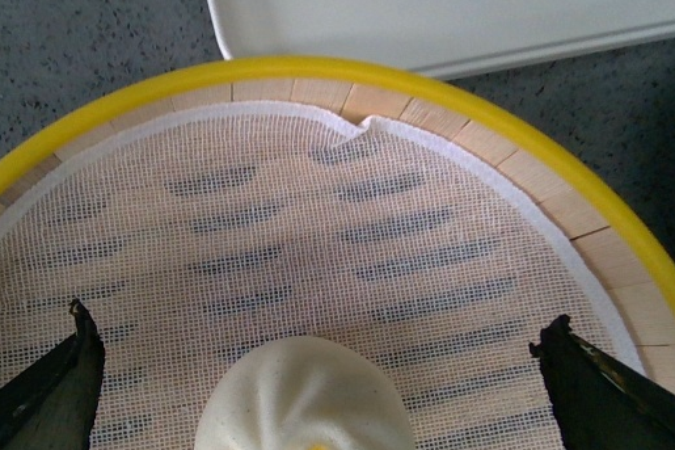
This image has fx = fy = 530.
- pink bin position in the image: not found
